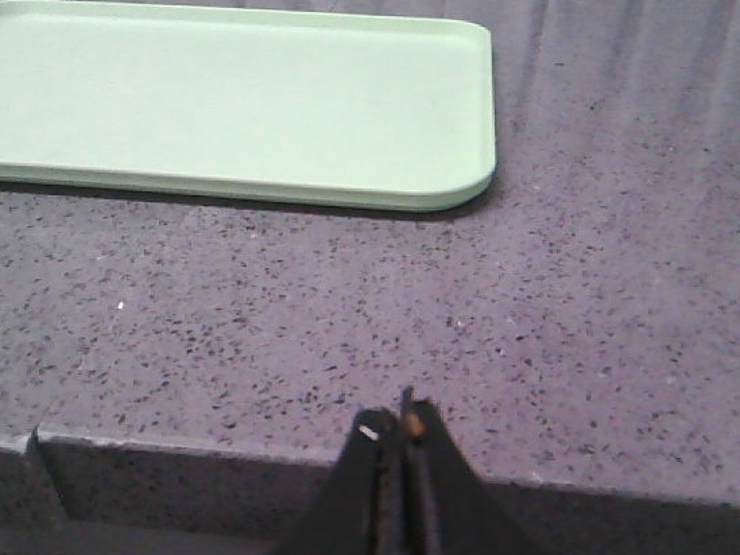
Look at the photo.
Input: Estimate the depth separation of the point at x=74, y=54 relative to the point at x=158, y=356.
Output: 231 mm
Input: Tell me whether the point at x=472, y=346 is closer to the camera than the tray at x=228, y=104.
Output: yes
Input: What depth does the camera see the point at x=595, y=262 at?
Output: 248 mm
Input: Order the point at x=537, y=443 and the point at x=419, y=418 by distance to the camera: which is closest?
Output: the point at x=419, y=418
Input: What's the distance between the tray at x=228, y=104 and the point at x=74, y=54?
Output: 140 mm
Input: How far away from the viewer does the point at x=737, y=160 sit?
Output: 320 mm
